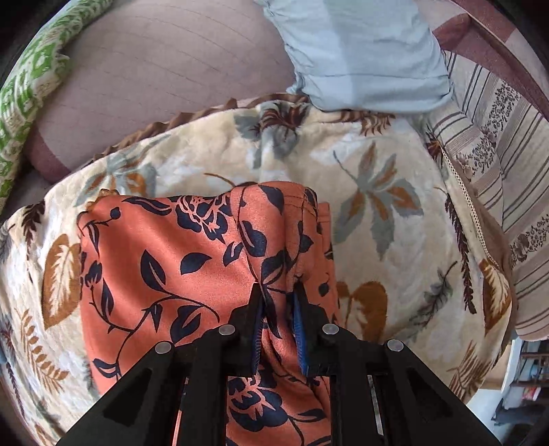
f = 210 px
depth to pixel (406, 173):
254 millimeters
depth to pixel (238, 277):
122 millimeters
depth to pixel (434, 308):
206 millimeters
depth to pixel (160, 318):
115 millimeters
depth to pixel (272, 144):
253 millimeters
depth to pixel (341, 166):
246 millimeters
